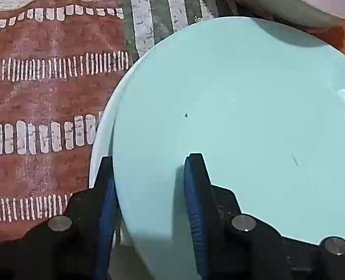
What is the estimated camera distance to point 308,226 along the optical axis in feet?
0.447

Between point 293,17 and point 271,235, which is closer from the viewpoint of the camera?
point 271,235

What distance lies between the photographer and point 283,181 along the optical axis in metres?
0.142

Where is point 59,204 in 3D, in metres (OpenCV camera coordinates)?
(-0.055, 0.033, 0.142)

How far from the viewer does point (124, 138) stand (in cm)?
11.8

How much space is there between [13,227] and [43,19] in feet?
0.386

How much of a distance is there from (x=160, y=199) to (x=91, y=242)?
3.9 centimetres

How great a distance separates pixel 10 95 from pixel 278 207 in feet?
0.480

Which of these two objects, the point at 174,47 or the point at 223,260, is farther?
the point at 174,47

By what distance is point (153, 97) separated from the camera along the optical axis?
13.4 cm

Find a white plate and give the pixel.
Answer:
(105, 134)

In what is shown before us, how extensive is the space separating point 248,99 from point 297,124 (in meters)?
0.032

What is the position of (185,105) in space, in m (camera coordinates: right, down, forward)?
(0.006, -0.016, 0.142)

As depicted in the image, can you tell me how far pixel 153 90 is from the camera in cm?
13.5

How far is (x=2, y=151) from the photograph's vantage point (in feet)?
0.461

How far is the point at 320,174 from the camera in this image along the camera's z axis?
5.87 inches

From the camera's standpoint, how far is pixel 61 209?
14.2 centimetres
